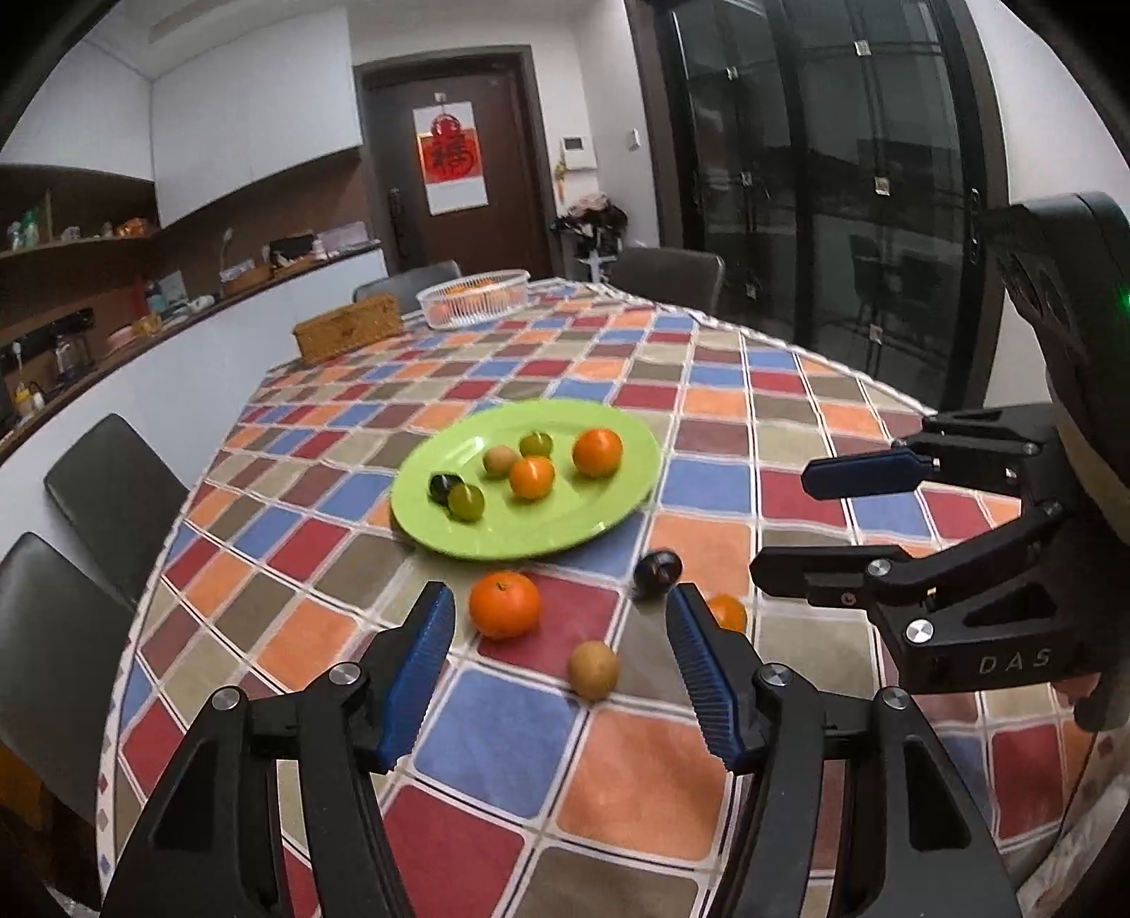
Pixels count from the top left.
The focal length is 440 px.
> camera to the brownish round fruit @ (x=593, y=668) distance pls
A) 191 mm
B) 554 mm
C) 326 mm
A
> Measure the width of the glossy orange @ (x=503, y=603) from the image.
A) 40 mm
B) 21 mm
A
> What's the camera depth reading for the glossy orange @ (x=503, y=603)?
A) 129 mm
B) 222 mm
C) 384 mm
B
